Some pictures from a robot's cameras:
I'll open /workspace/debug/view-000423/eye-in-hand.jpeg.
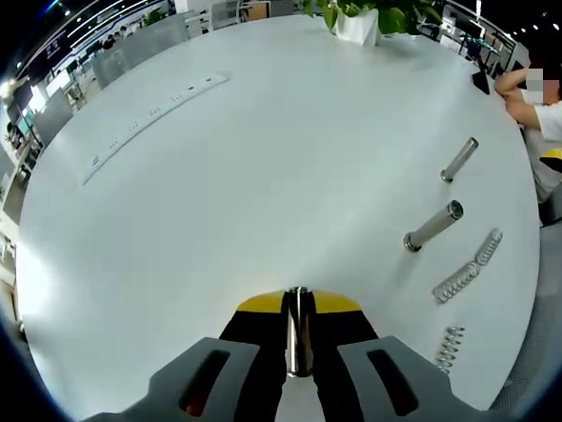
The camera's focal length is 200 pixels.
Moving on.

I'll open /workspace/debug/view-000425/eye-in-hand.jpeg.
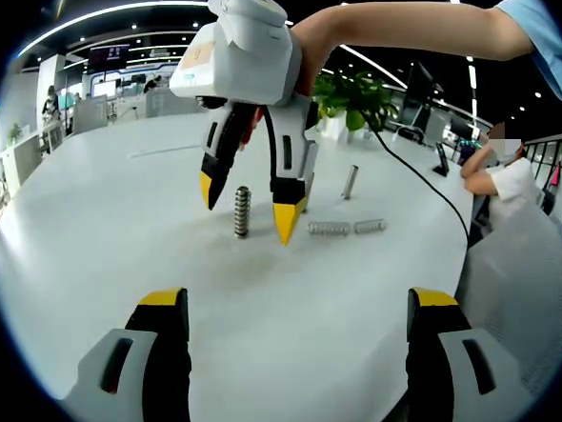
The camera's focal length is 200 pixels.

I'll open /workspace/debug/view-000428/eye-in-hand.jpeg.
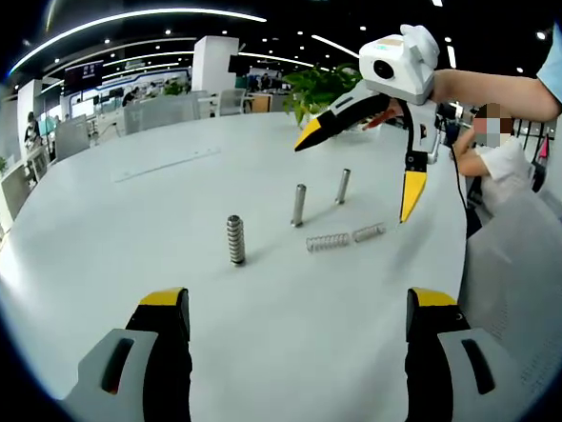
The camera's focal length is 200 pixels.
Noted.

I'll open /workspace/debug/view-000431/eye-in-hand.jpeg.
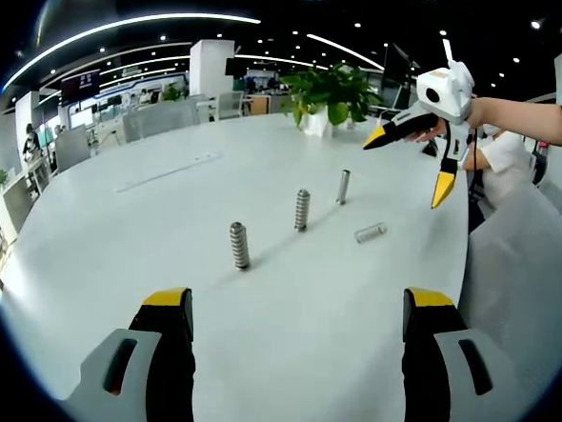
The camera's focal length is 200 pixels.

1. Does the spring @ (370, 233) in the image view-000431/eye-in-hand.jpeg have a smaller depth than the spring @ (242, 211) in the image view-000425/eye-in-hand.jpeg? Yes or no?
No.
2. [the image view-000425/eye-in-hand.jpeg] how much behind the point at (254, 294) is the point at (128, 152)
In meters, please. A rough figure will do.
Approx. 0.23 m.
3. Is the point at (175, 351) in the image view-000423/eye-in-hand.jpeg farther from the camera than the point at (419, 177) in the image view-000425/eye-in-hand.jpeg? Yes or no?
No.
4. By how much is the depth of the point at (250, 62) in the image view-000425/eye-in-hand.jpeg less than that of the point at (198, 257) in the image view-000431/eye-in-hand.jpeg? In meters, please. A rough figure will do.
0.13 m.
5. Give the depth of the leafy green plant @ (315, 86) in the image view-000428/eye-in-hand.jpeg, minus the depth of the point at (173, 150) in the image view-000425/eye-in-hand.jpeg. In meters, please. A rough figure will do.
0.15 m.
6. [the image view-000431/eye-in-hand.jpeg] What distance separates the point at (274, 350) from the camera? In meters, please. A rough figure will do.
Approx. 0.14 m.
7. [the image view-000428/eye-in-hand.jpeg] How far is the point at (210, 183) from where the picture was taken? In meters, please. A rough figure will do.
Approx. 0.35 m.
